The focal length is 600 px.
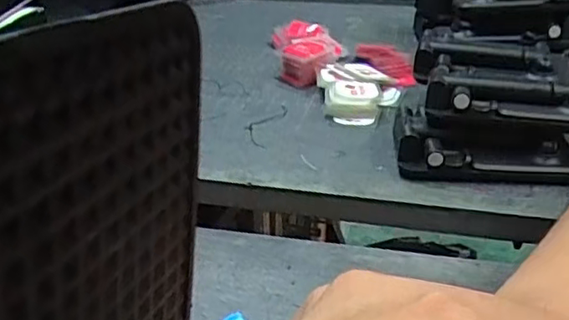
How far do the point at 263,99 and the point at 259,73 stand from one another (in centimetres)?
5.2

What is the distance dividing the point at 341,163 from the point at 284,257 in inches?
3.97

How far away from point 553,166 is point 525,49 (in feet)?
0.364

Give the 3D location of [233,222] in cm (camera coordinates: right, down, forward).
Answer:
(-3.2, 3.9, 37.2)

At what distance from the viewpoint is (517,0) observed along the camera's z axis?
1.591ft

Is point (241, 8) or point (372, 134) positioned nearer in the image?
point (372, 134)

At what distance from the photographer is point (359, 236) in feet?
1.155

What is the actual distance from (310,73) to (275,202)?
162mm

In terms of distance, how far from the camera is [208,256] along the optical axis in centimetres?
29.8

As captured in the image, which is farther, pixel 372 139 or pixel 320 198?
pixel 372 139

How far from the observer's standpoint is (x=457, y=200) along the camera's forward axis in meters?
0.338

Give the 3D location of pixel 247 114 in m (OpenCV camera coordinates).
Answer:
(-0.028, -0.034, 0.447)

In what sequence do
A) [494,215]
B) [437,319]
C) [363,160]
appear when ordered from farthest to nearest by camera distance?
[363,160]
[494,215]
[437,319]

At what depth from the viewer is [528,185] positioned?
34.7 centimetres

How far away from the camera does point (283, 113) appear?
1.471 ft

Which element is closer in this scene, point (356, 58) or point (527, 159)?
point (527, 159)

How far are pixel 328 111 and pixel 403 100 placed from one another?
2.92 inches

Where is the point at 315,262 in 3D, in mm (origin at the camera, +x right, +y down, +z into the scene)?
(15, 50, 294)

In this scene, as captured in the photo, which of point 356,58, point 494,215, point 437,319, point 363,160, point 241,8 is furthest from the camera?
point 241,8

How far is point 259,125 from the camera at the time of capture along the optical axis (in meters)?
0.430

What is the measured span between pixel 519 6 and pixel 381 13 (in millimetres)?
238

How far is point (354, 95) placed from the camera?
440mm

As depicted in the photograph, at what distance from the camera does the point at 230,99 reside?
1.550ft
